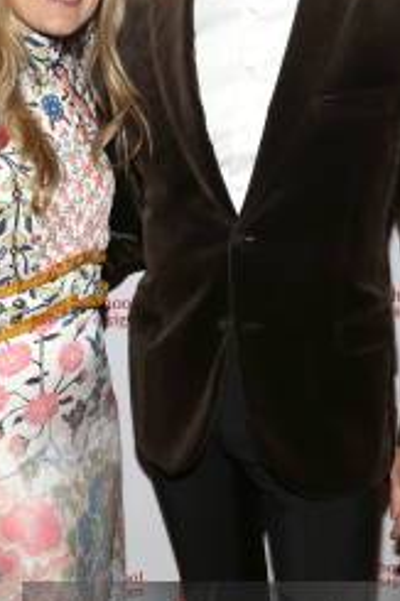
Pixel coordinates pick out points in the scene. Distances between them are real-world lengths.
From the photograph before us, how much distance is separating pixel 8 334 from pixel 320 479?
60cm

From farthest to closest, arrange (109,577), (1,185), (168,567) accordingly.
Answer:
(168,567) → (109,577) → (1,185)

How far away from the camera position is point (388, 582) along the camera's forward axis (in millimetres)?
2772

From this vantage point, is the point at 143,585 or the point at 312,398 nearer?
the point at 312,398

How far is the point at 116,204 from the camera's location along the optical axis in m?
2.24

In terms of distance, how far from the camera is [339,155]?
196 centimetres

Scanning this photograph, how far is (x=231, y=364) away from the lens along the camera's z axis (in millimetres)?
2067

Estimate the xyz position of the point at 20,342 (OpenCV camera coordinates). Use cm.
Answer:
(-29, 7, 188)

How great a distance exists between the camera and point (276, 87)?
1.94 meters

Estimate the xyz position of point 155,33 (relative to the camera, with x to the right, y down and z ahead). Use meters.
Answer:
(-0.08, -0.47, 2.12)

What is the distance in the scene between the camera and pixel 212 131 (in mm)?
2031

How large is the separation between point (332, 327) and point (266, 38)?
50 centimetres

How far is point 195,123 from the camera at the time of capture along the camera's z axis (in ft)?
6.59

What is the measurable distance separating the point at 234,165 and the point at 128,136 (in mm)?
206

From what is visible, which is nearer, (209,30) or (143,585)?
(209,30)

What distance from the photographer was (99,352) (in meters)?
2.08

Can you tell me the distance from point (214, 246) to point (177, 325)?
0.16 m

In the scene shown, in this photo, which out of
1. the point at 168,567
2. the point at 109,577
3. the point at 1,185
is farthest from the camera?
the point at 168,567

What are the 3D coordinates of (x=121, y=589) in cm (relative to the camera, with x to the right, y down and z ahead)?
(-15, 56, 221)

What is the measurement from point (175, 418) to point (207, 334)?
18 cm

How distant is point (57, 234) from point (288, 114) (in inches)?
16.6

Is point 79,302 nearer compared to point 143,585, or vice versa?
point 79,302

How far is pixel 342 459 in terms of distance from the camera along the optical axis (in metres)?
2.03
